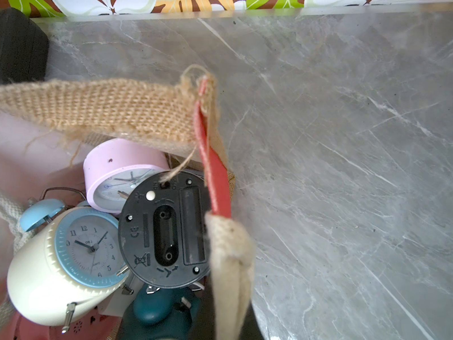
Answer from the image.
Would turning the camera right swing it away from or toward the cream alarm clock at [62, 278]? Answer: Away from.
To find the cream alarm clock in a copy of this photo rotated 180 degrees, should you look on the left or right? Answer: Right.
